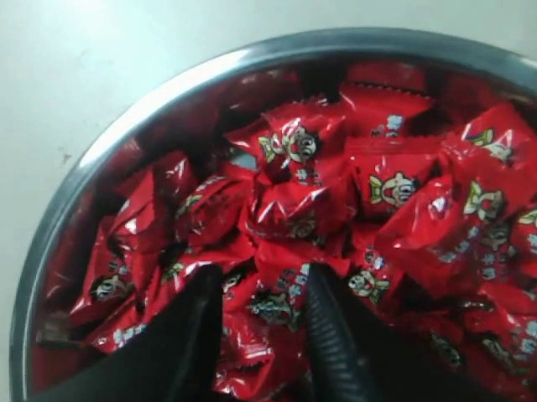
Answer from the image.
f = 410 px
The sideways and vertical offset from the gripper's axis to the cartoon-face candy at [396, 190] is 41 mm right and 24 mm up.
